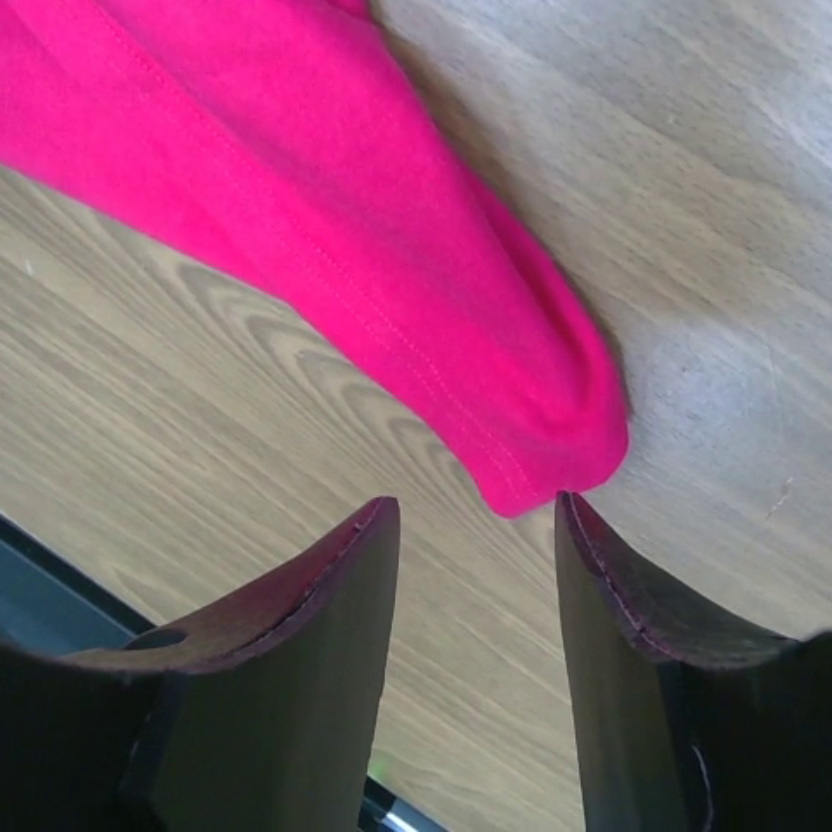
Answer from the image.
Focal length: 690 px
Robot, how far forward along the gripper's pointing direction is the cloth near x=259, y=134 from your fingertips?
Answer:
About 9.4 cm.
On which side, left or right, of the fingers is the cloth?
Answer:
Pretty sure it's left.
